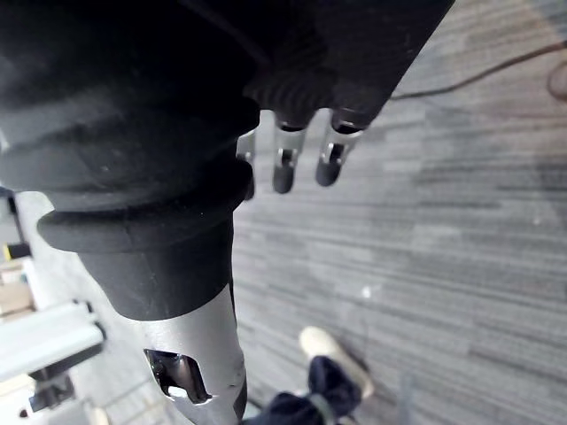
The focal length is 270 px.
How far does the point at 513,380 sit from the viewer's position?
1.752 ft

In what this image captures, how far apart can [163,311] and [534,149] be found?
636 millimetres

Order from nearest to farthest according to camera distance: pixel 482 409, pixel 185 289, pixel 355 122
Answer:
pixel 185 289 < pixel 355 122 < pixel 482 409

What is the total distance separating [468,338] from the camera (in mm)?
579

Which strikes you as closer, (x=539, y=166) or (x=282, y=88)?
(x=282, y=88)

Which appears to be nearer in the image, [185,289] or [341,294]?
[185,289]

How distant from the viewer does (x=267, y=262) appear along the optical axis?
0.961 m

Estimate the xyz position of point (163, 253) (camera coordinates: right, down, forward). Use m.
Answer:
(-0.024, 0.006, 0.056)

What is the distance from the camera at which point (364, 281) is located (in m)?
0.718

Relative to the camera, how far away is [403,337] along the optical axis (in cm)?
67.6

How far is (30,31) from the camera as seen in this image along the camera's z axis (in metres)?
0.035

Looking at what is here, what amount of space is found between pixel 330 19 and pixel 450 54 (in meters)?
0.608

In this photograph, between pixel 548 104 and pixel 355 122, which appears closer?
pixel 355 122

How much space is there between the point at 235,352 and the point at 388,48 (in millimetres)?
97

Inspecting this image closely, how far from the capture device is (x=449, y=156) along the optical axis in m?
0.543

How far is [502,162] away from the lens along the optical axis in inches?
19.39

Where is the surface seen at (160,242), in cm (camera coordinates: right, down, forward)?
(-2.4, 0.4, 5.4)

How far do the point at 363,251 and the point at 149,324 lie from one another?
692 mm

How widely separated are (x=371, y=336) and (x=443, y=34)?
0.711 m

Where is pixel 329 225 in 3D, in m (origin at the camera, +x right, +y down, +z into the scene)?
(0.147, 0.007, 0.759)

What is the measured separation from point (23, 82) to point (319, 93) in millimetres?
78

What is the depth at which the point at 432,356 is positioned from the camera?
63.5 centimetres

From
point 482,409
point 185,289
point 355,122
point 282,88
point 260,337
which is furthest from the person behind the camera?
point 260,337
